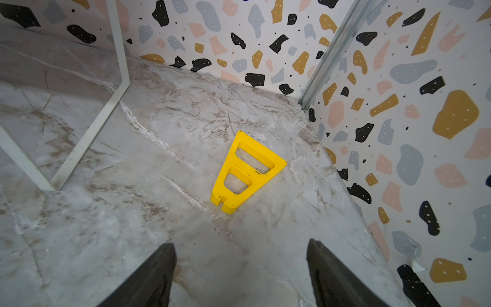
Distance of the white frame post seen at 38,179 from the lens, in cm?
15.3cm
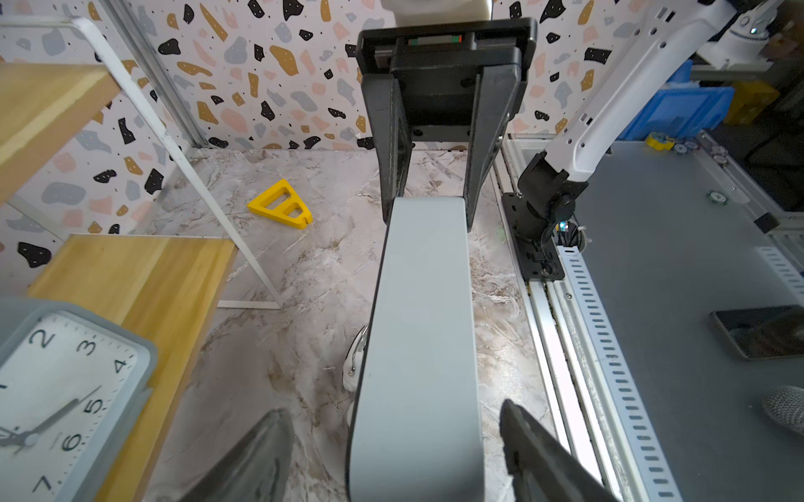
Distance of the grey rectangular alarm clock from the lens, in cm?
19.4cm
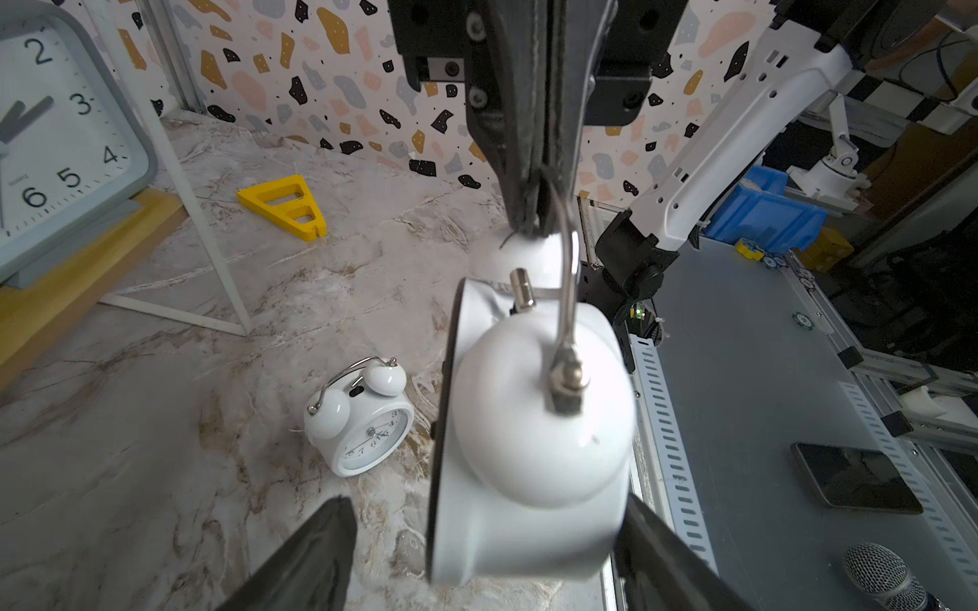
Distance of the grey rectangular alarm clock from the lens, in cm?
20.8cm
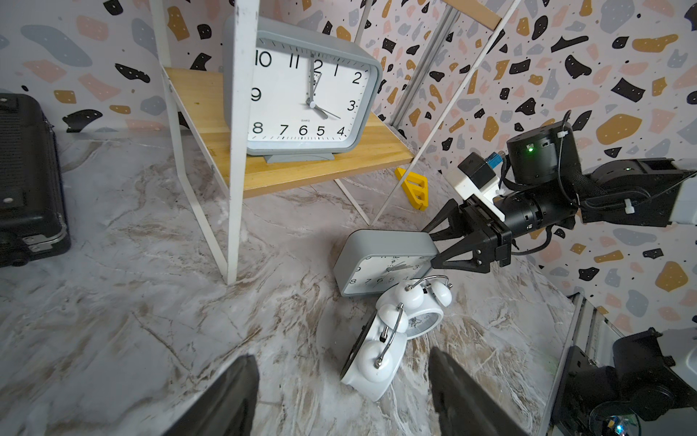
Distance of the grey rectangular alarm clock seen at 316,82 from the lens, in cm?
22.5cm
